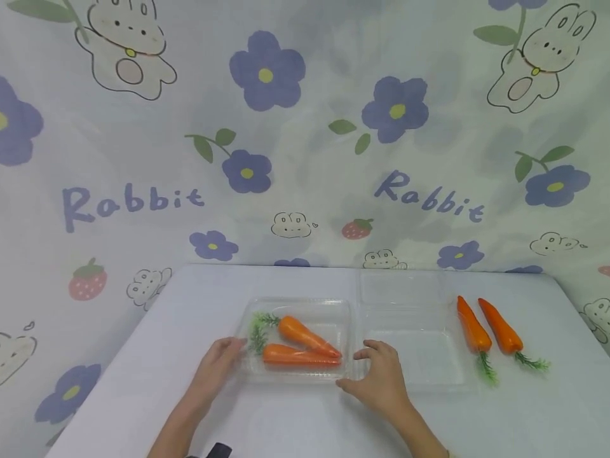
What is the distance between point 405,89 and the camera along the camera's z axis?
0.46m

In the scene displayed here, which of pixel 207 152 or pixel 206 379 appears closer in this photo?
pixel 206 379

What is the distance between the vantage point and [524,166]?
1.640 feet

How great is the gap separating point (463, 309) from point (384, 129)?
475 millimetres

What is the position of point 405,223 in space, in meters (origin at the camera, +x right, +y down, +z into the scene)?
(0.232, -0.014, 0.663)

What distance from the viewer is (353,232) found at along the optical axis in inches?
27.72

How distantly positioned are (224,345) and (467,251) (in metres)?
0.58

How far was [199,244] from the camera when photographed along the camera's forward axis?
814mm

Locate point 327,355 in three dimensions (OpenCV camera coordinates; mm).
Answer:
(44, 272, 574)

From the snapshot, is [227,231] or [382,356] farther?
[227,231]

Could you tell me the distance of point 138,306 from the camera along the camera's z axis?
0.75m

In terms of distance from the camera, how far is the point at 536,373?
50.7 cm

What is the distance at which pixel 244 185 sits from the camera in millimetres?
647

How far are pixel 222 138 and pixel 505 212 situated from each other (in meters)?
0.61

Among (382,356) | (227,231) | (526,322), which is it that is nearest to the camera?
(382,356)

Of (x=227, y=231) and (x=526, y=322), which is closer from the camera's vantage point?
(x=526, y=322)

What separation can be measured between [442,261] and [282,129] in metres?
0.53

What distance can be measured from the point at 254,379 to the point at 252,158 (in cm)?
45.7

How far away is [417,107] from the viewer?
474 millimetres

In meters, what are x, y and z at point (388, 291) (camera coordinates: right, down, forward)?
(0.204, 0.171, 0.702)

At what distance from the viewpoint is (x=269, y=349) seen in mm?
590

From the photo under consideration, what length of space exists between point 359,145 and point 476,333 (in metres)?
0.49

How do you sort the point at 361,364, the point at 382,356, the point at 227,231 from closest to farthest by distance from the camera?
1. the point at 382,356
2. the point at 361,364
3. the point at 227,231
